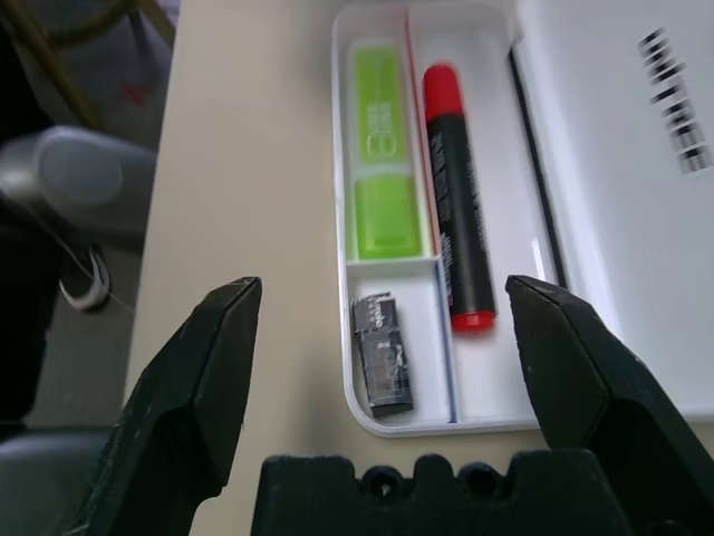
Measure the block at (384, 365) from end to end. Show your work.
Physical size ~ 4.0 cm
Endpoints: (370, 296), (393, 406)
Size in pixels = sqrt((393 - 370)**2 + (406 - 296)**2) = 112 px
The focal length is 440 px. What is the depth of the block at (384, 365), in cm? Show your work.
Depth = focal length * physical size / size in pixels = 440 * 4.0 / 112 = 15.7 cm
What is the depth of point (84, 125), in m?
1.074
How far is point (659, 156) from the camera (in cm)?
14.1
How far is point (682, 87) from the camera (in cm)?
13.6
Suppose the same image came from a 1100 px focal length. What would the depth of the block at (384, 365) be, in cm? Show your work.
Depth = focal length * physical size / size in pixels = 1100 * 4.0 / 112 = 39.3 cm
